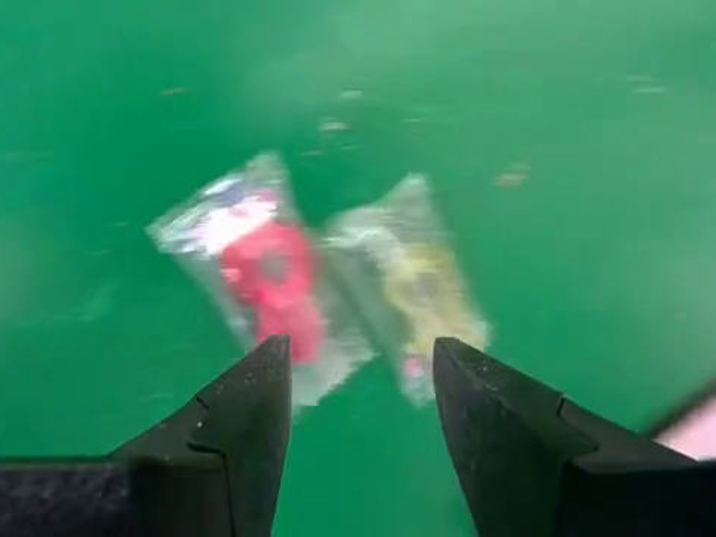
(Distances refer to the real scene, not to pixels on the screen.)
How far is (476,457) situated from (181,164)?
0.102 m

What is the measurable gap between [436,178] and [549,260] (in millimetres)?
60

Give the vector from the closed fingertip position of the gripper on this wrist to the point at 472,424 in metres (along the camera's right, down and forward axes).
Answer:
(0.019, 0.007, -0.023)

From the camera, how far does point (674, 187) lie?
19.5 cm

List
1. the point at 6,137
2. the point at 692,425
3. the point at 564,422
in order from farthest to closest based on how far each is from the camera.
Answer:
the point at 692,425
the point at 6,137
the point at 564,422

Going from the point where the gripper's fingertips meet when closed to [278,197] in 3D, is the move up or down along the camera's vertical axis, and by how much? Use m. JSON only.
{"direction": "up", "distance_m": 0.041}

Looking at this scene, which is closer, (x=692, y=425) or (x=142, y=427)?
(x=142, y=427)

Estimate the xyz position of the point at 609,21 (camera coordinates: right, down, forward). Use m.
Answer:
(0.080, -0.079, 0.161)

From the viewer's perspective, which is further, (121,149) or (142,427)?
(142,427)

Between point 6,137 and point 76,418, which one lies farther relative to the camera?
point 76,418

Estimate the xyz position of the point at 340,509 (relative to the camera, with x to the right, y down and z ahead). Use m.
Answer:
(-0.007, 0.097, 0.192)

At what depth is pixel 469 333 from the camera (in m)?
0.184

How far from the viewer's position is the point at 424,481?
0.203 metres

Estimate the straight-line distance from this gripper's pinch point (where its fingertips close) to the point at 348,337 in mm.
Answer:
56

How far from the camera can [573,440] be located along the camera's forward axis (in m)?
0.064

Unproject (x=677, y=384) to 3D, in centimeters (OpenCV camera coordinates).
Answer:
(15.0, 5.5, 23.7)

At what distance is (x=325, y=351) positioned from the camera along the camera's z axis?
0.163m

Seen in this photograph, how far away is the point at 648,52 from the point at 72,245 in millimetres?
193

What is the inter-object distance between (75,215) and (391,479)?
0.152 m

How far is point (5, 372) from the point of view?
0.430 feet

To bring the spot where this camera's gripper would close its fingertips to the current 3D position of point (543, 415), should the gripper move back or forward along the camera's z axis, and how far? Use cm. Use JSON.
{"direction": "back", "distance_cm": 3.8}

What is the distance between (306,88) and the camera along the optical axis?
0.443 ft

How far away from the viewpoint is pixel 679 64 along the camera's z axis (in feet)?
0.579

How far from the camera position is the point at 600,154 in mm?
177

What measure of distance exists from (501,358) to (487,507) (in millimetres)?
117

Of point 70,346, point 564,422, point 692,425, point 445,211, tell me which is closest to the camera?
point 564,422

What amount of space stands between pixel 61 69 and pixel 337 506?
0.176 m
